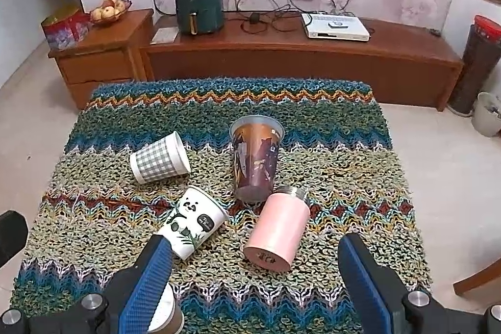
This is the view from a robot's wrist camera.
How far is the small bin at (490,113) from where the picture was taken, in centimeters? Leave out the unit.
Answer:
138.8
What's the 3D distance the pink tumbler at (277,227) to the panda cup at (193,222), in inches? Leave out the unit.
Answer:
4.2
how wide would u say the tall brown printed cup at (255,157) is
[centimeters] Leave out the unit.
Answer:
6.6
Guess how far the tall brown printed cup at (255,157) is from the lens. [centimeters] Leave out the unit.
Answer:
43.8
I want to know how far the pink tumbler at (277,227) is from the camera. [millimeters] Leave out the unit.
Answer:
371
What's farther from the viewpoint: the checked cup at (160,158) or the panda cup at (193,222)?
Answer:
checked cup
